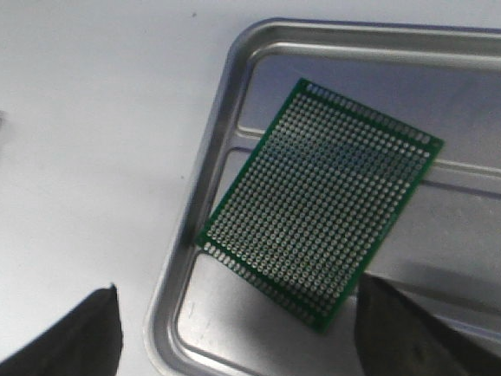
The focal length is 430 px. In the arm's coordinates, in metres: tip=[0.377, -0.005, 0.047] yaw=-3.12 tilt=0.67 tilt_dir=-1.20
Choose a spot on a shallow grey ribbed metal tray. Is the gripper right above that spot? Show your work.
Shallow grey ribbed metal tray: pixel (219, 338)
Spot straight below the gripper: (272, 315)
Offset right in the picture ≈ -0.021 m
Offset up in the picture ≈ -0.009 m
Picture right, in the arm's axes = (cos(yaw), sin(yaw)) = (cos(-3.12), sin(-3.12)) = (-1.000, -0.022)
Picture up, in the arm's axes = (-sin(yaw), cos(yaw)) = (0.022, -1.000)
Move = offset right × picture right + offset up × picture up = -0.021 × (-1.000, -0.022) + (-0.009) × (0.022, -1.000) = (0.021, 0.009) m
New position = tip + move = (0.377, -0.005) + (0.021, 0.009) = (0.398, 0.004) m
Length of the move = √(0.021² + 0.009²) = 0.023 m
Lined up (within 0.02 m)? 0.023 ≥ 0.02, so no
